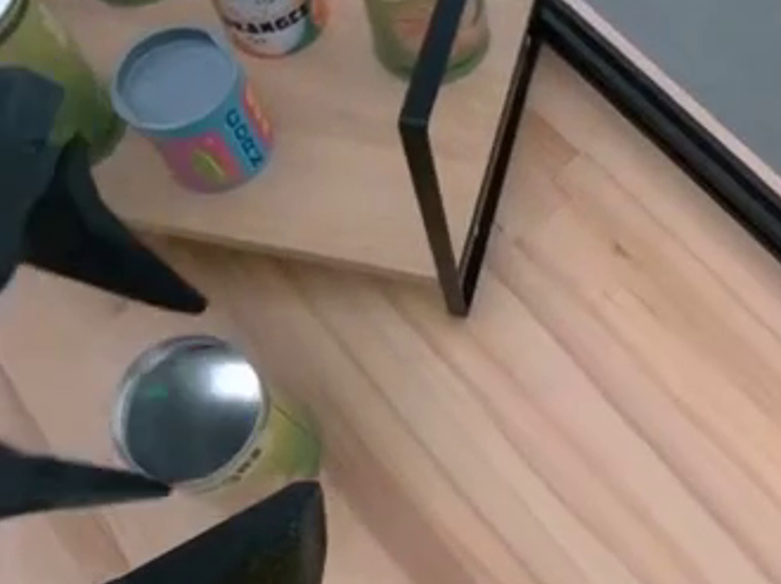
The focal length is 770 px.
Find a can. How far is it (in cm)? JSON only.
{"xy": [181, 88], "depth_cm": 38.6}
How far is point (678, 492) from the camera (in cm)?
41.1
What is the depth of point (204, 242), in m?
0.433
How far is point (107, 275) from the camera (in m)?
0.304
